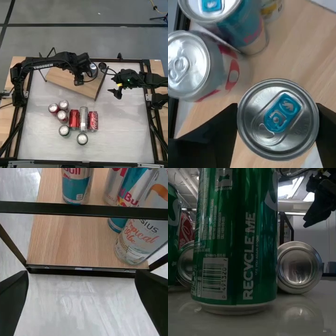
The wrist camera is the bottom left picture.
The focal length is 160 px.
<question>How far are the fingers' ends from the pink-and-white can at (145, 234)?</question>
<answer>3.7 in</answer>
